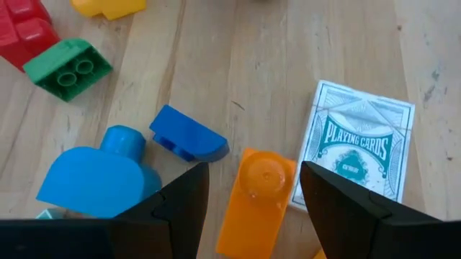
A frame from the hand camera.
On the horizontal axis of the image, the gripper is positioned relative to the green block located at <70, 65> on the right.
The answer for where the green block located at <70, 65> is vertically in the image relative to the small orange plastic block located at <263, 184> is up.
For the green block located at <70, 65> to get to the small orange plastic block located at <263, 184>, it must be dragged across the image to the right.
